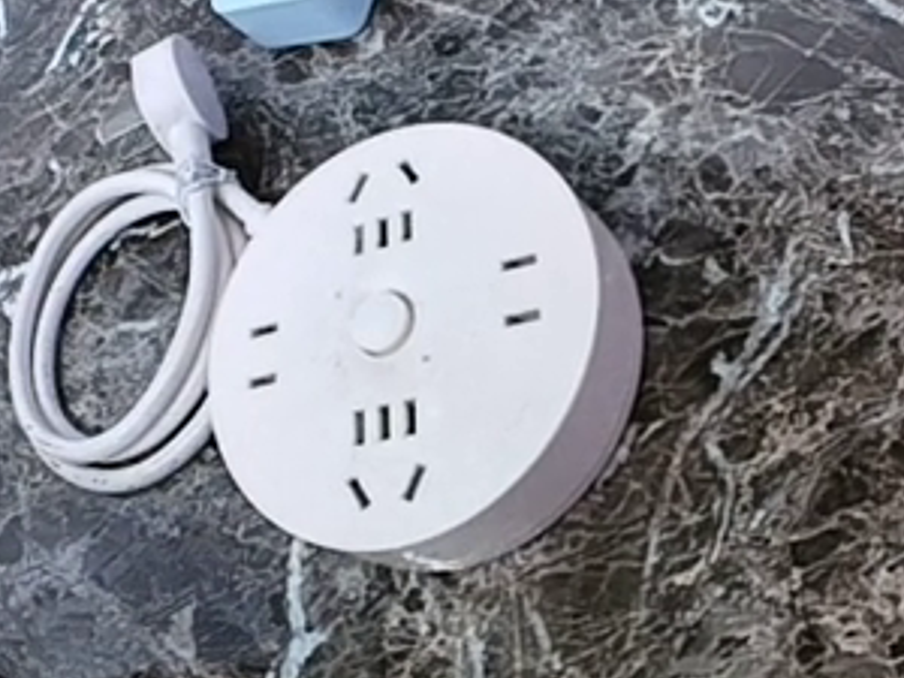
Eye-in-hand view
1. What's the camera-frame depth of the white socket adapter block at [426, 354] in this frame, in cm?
21.6 centimetres
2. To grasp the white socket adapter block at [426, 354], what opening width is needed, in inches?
3.8 inches
